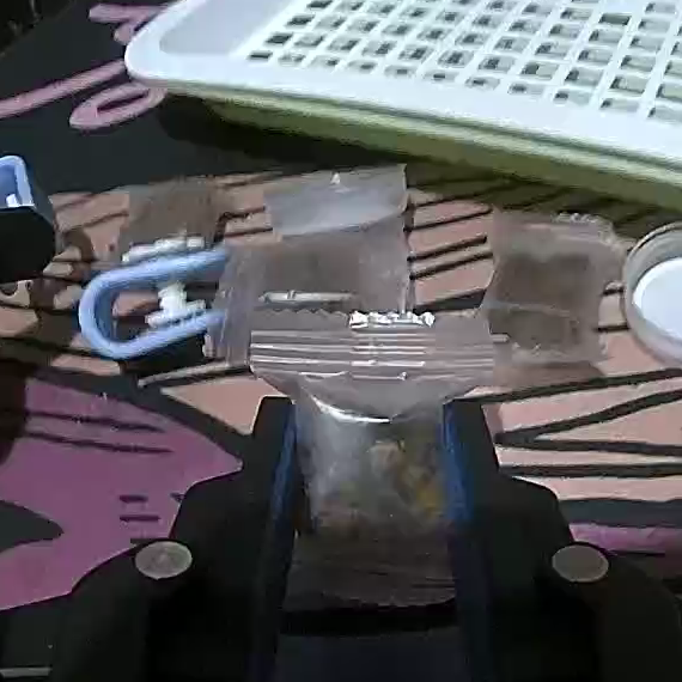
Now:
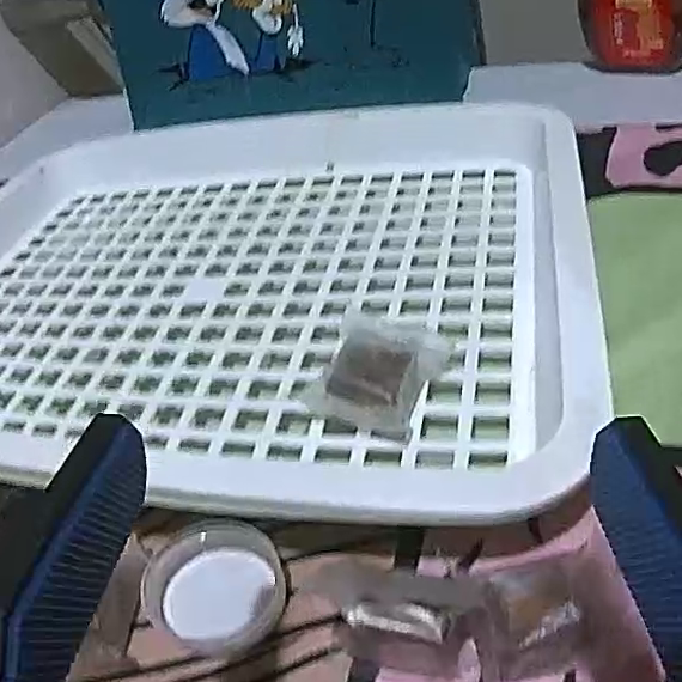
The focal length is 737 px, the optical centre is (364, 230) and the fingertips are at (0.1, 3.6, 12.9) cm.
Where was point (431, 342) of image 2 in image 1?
out of view
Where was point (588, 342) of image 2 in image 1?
out of view
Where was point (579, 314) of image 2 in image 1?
out of view
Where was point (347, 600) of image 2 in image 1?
out of view
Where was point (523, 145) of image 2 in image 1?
out of view
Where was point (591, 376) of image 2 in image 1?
out of view
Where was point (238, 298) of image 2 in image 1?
[665, 16]
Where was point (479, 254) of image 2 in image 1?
out of view
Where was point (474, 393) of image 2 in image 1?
out of view
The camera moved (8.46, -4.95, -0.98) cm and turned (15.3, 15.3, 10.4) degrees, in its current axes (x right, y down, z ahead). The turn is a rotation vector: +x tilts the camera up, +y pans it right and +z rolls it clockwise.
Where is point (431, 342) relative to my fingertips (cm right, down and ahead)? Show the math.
In image 1: out of view, so can't triangulate
Estimated depth ≈ 25.6 cm
Right of the camera = (x − centre x) × depth ÷ focal length = (431 − 364) × 25.6 ÷ 737 = 2.3 cm
Down from the camera = (y − centre y) × depth ÷ focal length = (342 − 230) × 25.6 ÷ 737 = 3.9 cm
From the fingertips = (right, down, depth) − fingertips = (2.3, 3.9, 25.6) − (0.1, 3.6, 12.9) = (2.2, 0.3, 12.7) cm
Is that point where the fingertips would close? no
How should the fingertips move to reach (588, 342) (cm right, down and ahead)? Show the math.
In image 1: out of view, so can't triangulate
Estimated depth ≈ 21.0 cm
Right of the camera ≈ 6.6 cm
Down from the camera ≈ 3.3 cm
From the fingertips = (right, down, depth) − fingertips = (6.6, 3.3, 21.0) − (0.1, 3.6, 12.9) = (6.5, -0.3, 8.1) cm
Is that point where the fingertips would close? no
